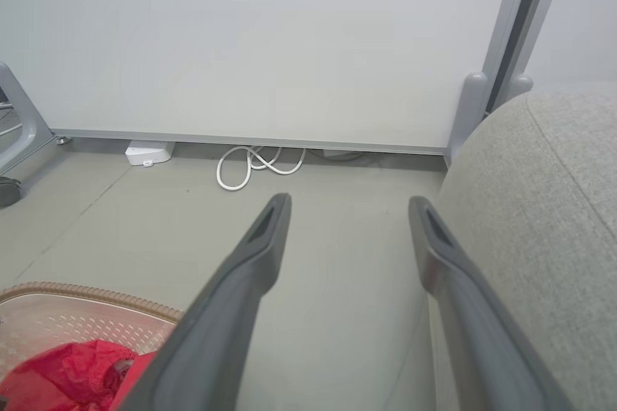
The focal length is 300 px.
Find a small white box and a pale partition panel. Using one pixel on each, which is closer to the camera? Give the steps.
Small white box: at (146, 152), depth: about 70.6 cm
Pale partition panel: at (239, 50), depth: about 53.6 cm
Comparison: 53.6 < 70.6
Closer: pale partition panel
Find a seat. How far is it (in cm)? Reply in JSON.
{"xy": [605, 215], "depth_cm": 14.5}
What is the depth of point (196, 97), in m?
0.605
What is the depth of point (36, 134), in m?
0.662
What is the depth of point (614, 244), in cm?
13.4
